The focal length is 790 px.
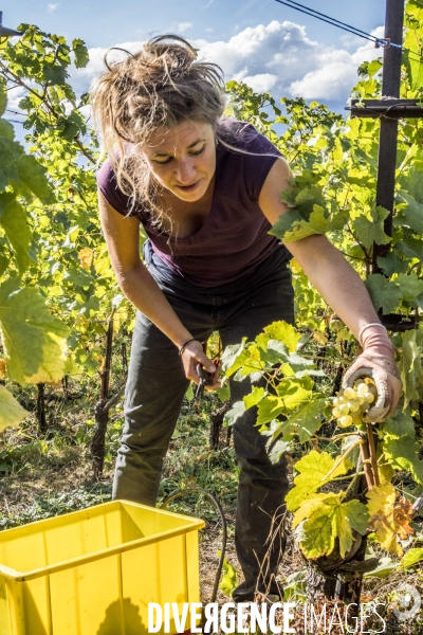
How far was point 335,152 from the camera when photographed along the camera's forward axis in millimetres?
3248

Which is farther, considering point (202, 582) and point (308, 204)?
point (202, 582)

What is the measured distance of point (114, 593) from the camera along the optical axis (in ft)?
6.31

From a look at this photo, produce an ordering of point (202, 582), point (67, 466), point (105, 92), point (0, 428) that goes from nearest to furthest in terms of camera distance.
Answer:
point (0, 428), point (105, 92), point (202, 582), point (67, 466)

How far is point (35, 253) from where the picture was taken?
1506 mm

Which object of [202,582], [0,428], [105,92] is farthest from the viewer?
[202,582]

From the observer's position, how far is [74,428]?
562cm

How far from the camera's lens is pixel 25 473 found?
15.7ft

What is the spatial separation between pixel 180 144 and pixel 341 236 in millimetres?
2129

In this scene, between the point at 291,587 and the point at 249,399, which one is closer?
the point at 249,399

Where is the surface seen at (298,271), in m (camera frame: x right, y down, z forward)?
(0.38, -0.20, 3.43)

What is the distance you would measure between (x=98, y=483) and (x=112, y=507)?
217 centimetres

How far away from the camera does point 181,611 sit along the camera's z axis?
2.04 metres

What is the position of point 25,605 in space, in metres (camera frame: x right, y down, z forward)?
(-0.42, 0.66, 1.81)

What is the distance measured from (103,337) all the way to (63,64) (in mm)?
1873

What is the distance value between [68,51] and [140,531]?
3.81m

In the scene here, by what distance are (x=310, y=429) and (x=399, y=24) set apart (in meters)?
1.01

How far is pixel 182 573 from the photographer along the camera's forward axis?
2035 mm

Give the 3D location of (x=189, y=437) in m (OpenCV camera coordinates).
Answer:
(-0.15, 0.81, 5.34)

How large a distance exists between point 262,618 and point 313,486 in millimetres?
611

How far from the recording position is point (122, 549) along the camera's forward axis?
187 cm

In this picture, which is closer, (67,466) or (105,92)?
(105,92)

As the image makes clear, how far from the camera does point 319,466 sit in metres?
1.86
